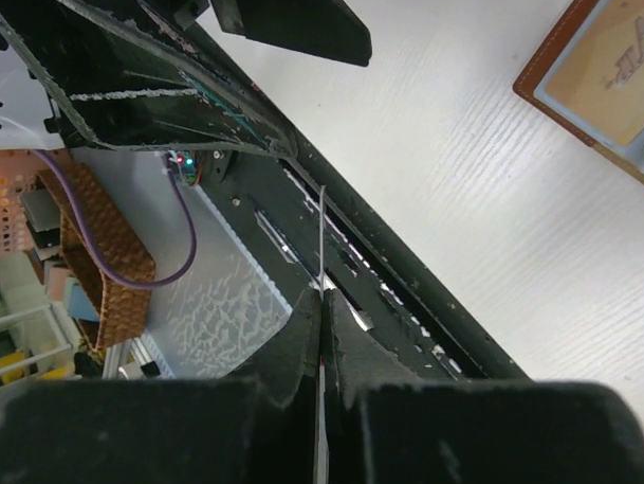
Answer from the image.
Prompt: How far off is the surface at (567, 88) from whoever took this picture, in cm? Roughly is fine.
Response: 25 cm

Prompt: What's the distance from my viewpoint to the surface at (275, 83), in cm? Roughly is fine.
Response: 42 cm

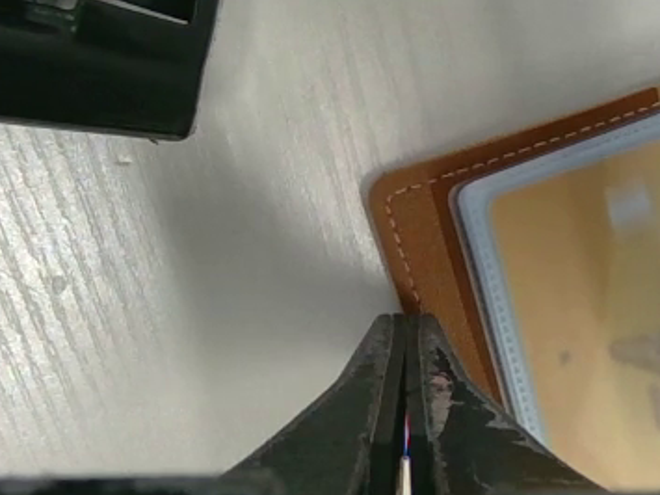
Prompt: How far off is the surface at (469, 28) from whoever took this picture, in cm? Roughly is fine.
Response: 14 cm

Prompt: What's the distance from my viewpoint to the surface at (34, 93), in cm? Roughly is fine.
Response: 9 cm

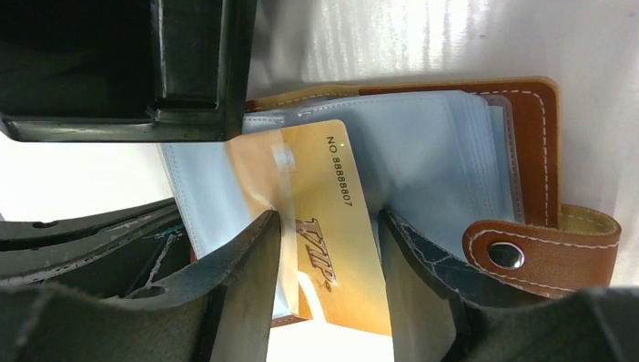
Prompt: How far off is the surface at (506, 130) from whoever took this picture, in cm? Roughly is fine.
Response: 11 cm

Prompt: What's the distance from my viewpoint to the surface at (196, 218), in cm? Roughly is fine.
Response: 18 cm

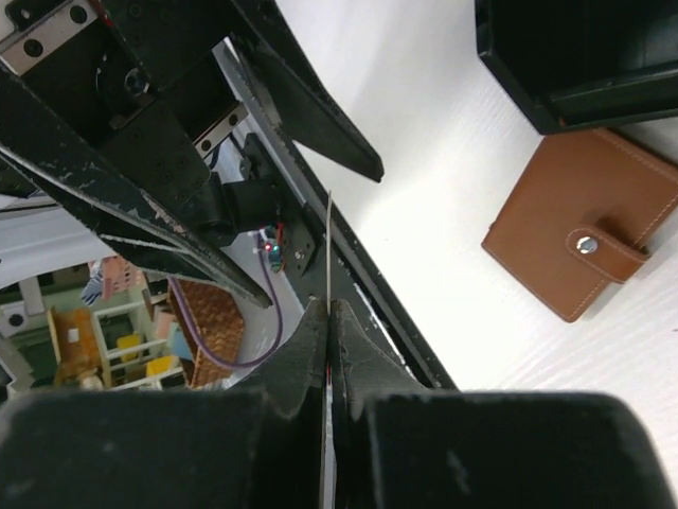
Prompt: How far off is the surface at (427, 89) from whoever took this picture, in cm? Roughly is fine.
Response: 35 cm

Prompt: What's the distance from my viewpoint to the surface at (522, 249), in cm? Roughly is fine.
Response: 29 cm

